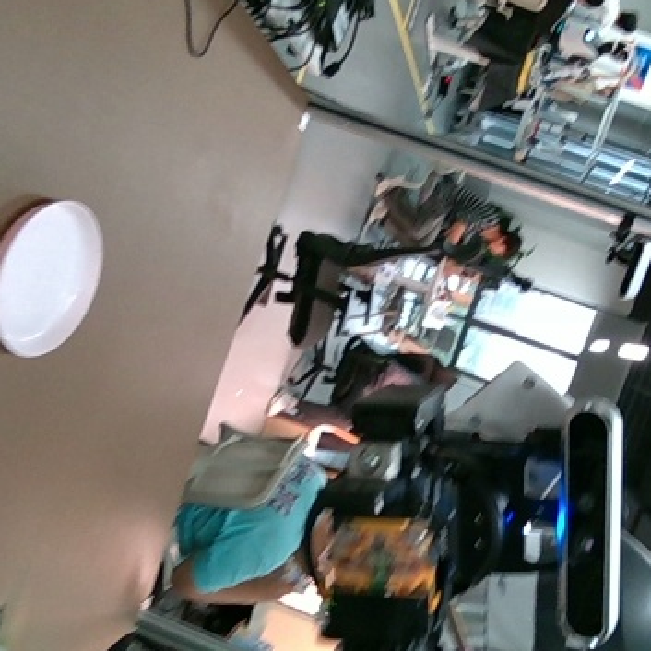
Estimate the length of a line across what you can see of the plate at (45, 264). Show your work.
Real size ≈ 18.8 cm
Opposite edges: (17, 355), (68, 201)
Size in pixels = sqrt((68 - 17)^2 + (355 - 201)^2) = 162 px
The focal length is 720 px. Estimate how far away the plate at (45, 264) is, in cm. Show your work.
Depth = focal length * real size / size in pixels = 720 * 18.8 / 162 = 83.6 cm
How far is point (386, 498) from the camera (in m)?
0.298
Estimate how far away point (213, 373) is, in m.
1.516
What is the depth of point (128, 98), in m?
0.869
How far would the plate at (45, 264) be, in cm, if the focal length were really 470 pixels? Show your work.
Depth = focal length * real size / size in pixels = 470 * 18.8 / 162 = 54.5 cm
